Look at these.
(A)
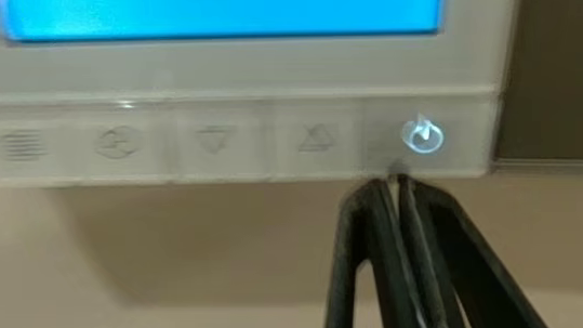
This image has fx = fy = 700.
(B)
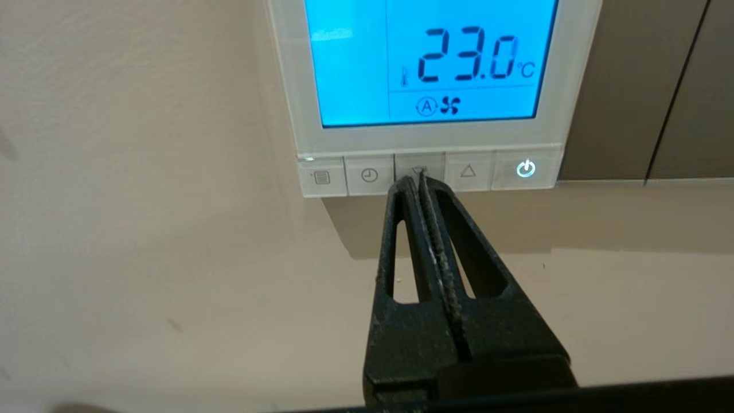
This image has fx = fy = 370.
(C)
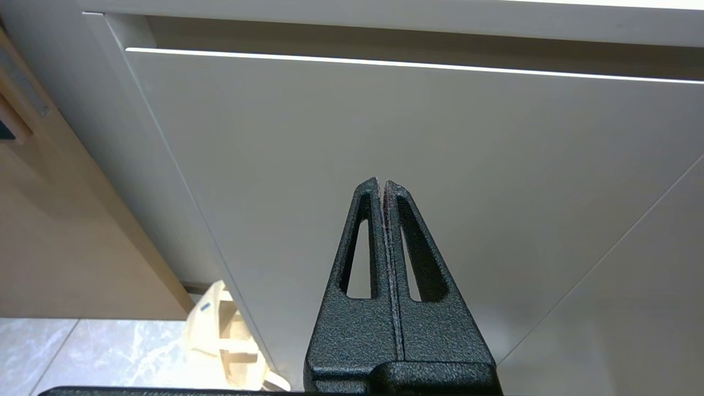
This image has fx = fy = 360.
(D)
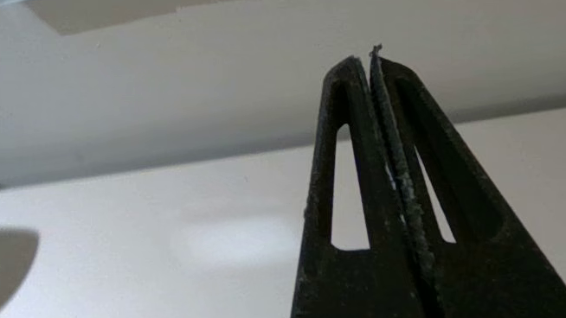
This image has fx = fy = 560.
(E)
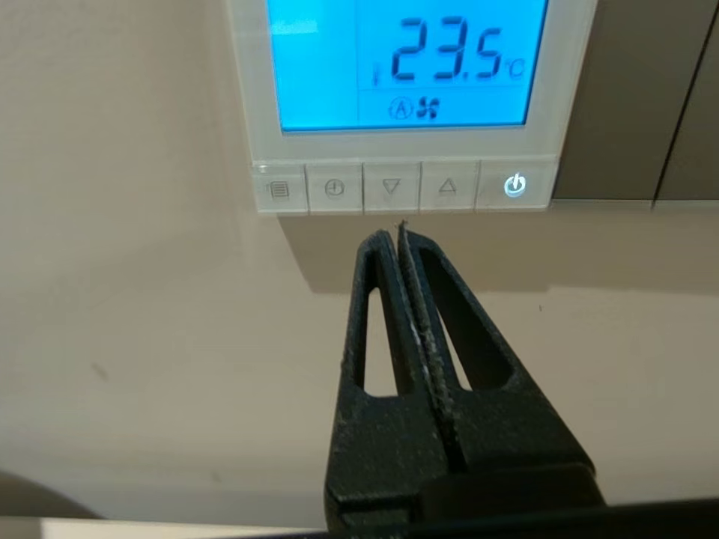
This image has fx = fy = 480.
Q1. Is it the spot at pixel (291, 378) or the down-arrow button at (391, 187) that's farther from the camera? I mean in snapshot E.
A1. the spot at pixel (291, 378)

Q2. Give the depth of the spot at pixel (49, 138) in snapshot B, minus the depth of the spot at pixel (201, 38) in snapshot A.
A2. 2.9 cm

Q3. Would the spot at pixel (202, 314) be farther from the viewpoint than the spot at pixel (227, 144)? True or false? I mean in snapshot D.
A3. false

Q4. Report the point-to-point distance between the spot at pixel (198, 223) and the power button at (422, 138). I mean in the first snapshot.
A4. 5.2 cm

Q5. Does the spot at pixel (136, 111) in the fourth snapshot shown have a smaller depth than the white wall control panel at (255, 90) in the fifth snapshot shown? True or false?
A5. false

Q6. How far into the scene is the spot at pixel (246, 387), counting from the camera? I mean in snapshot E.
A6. 20.9 cm

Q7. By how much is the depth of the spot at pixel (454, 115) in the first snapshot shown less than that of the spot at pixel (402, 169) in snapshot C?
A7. 11.4 cm

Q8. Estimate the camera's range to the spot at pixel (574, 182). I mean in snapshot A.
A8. 13.5 cm

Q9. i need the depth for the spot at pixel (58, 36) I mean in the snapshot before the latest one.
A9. 39.1 cm

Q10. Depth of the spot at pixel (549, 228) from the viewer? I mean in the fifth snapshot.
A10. 16.3 cm

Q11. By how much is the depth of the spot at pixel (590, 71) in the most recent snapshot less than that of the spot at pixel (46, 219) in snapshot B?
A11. 3.3 cm

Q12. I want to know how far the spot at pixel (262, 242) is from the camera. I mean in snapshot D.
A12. 40.7 cm

